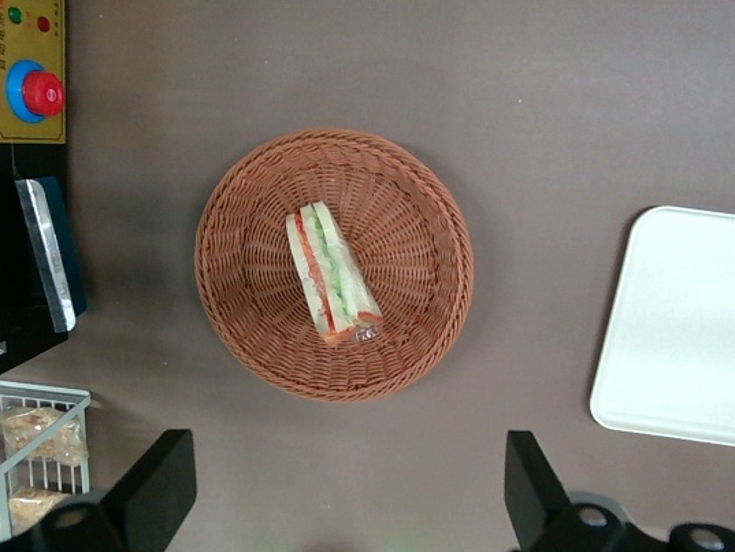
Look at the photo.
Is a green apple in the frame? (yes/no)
no
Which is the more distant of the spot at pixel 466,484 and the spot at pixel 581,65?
spot at pixel 466,484
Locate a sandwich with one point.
331,277
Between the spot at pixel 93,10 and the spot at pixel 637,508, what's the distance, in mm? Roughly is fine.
848
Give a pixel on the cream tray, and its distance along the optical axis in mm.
726,332, 569 mm
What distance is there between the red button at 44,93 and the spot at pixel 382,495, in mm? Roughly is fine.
586
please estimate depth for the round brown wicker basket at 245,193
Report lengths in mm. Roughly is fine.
564
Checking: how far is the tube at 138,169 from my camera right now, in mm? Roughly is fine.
not found
